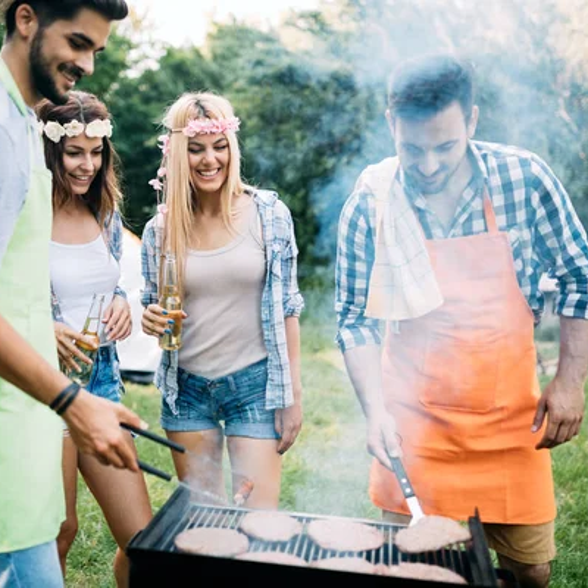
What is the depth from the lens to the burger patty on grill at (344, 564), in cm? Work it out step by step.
Opposite edges: (311, 563), (387, 570)
True size across the line of sight ≈ 20.8 cm
Size in pixels = √((387 − 311)² + (570 − 563)²) = 76 px
Focal length ≈ 740 px
Depth = focal length × true size / size in pixels = 740 × 20.8 / 76 = 202.5 cm
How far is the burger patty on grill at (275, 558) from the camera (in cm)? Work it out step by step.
Opposite edges: (234, 557), (307, 563)
True size across the line of sight ≈ 20.3 cm
Size in pixels = √((307 − 234)² + (563 − 557)²) = 73 px
Depth = focal length × true size / size in pixels = 740 × 20.3 / 73 = 205.8 cm
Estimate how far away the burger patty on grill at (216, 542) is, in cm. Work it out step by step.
Opposite edges: (174, 540), (249, 544)
True size across the line of sight ≈ 21.5 cm
Size in pixels = √((249 − 174)² + (544 − 540)²) = 75 px
Depth = focal length × true size / size in pixels = 740 × 21.5 / 75 = 212.1 cm
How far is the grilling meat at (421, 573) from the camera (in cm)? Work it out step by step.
Opposite edges: (385, 571), (466, 581)
True size across the line of sight ≈ 21.4 cm
Size in pixels = √((466 − 385)² + (581 − 571)²) = 82 px
Depth = focal length × true size / size in pixels = 740 × 21.4 / 82 = 193.1 cm
